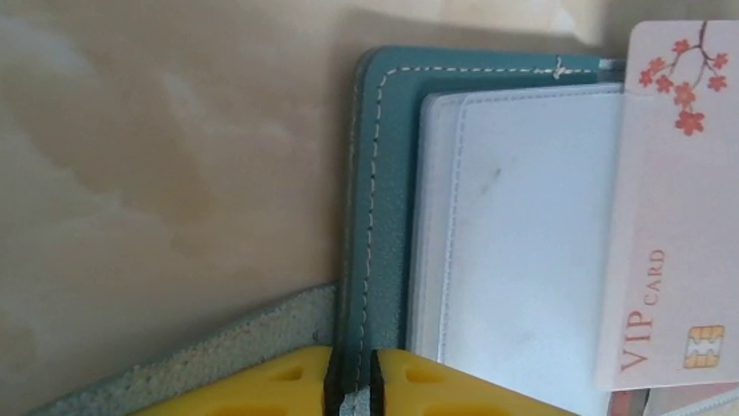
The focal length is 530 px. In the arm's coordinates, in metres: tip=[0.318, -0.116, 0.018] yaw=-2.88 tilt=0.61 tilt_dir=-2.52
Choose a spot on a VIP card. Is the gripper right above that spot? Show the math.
VIP card: pixel (695, 217)
Spot straight below the gripper: (356, 373)
Error right in the picture: about 0.078 m
Error up in the picture: about 0.021 m
Picture right, in the arm's axes = (cos(yaw), sin(yaw)) = (cos(-2.88), sin(-2.88)) = (-0.966, -0.259)
Picture up, in the arm's axes = (-sin(yaw), cos(yaw)) = (0.259, -0.966)
Move = error right * picture right + error up * picture up = 0.078 * (-0.966, -0.259) + 0.021 * (0.259, -0.966) = (-0.070, -0.040) m
New position = tip + move = (0.318, -0.116) + (-0.070, -0.040) = (0.248, -0.156) m
Length of the move = sqrt((-0.070)^2 + (-0.040)^2) = 0.081 m
Lined up (within 0.02 m)? 0.081 >= 0.02, so no
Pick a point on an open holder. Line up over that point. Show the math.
Open holder: pixel (381, 190)
Spot straight below the gripper: (356, 373)
Error right in the picture: about 0.004 m
Error up in the picture: about 0.033 m
Picture right, in the arm's axes = (cos(yaw), sin(yaw)) = (cos(-2.88), sin(-2.88)) = (-0.966, -0.259)
Picture up, in the arm's axes = (-sin(yaw), cos(yaw)) = (0.259, -0.966)
Move = error right * picture right + error up * picture up = 0.004 * (-0.966, -0.259) + 0.033 * (0.259, -0.966) = (0.005, -0.033) m
New position = tip + move = (0.318, -0.116) + (0.005, -0.033) = (0.323, -0.149) m
Length of the move = sqrt(0.005^2 + (-0.033)^2) = 0.033 m
Lined up to begin with (within 0.02 m)? 0.033 >= 0.02, so no
